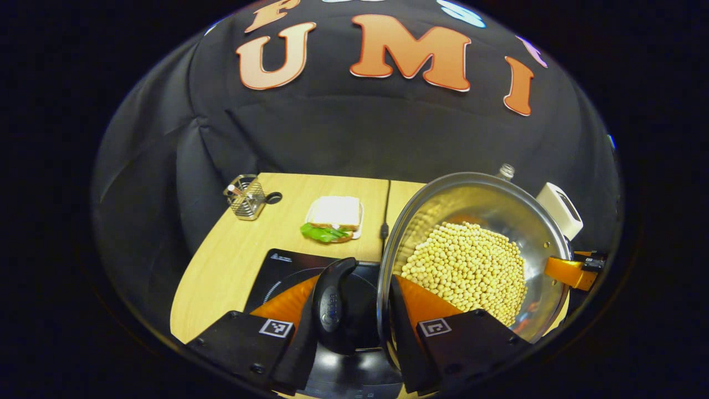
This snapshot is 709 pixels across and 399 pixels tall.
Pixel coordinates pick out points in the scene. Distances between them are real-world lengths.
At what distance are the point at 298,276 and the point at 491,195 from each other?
0.327m

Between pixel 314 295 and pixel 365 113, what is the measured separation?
1.579ft

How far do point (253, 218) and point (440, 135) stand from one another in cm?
59.5

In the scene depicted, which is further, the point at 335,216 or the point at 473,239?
the point at 335,216

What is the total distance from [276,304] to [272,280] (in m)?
0.212

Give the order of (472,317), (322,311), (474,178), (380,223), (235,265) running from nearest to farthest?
(472,317), (322,311), (474,178), (235,265), (380,223)

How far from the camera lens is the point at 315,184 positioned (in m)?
0.595

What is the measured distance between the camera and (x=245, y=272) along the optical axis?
308 millimetres

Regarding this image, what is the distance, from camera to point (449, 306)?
3.07 inches

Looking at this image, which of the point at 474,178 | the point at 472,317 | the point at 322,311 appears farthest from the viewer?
the point at 474,178

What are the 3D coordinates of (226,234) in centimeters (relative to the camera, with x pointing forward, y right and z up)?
(39.9, -35.5, -10.1)

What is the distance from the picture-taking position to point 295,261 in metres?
0.299

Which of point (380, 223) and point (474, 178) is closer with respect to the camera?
point (474, 178)

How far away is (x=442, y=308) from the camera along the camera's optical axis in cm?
7.7

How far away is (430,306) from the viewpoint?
82 mm

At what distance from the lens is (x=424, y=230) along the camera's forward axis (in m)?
0.186

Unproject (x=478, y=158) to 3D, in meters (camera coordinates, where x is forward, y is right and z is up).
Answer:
(0.455, 0.409, 0.164)

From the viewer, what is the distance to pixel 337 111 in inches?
17.18

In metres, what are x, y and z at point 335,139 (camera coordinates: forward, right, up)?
(0.513, -0.055, 0.221)

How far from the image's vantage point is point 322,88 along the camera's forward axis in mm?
380

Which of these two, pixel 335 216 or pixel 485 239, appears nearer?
pixel 485 239

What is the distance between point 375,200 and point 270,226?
313 mm

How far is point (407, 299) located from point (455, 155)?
0.533m
